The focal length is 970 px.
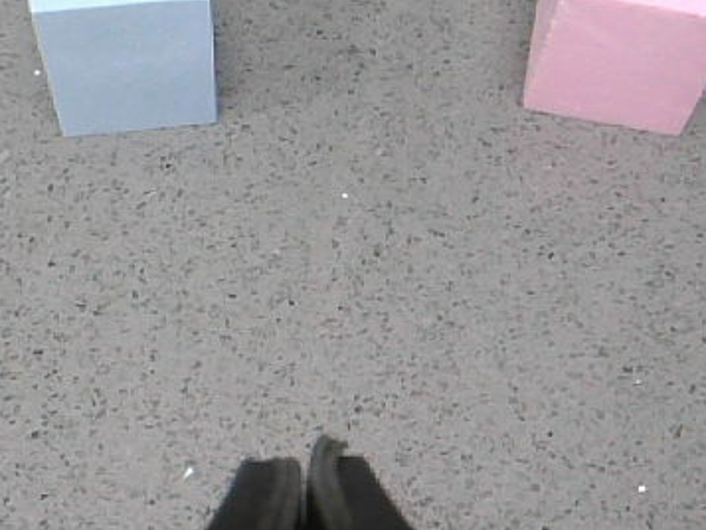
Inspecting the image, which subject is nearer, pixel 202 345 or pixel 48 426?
pixel 48 426

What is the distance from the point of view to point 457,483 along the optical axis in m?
0.303

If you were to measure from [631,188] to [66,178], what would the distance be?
0.213m

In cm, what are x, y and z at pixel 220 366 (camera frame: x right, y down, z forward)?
(-4.4, 3.4, 31.9)

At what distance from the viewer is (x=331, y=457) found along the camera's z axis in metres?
0.118

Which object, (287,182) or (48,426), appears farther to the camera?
(287,182)

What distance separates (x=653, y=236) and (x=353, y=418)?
0.446ft

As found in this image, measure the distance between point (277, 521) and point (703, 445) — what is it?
0.828 ft

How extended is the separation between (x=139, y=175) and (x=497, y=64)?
15.6 cm

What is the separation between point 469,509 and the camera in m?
0.299

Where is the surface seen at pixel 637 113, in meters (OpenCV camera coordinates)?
(0.110, -0.059, 0.387)

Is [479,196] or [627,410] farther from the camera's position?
[479,196]

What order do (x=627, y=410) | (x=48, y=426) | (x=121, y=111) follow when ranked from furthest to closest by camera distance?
(x=121, y=111) > (x=627, y=410) > (x=48, y=426)

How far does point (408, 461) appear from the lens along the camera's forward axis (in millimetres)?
306

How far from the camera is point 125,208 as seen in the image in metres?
0.353

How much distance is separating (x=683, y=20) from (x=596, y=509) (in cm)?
17.2

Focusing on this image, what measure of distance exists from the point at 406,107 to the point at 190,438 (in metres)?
0.164

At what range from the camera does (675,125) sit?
15.30 inches

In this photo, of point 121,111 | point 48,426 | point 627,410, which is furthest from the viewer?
point 121,111

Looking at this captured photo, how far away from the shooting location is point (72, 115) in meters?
0.361

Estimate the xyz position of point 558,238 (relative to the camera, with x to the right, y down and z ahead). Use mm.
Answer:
(75, -10, 361)

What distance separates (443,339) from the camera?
0.332 metres

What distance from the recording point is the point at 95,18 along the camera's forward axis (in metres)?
0.328
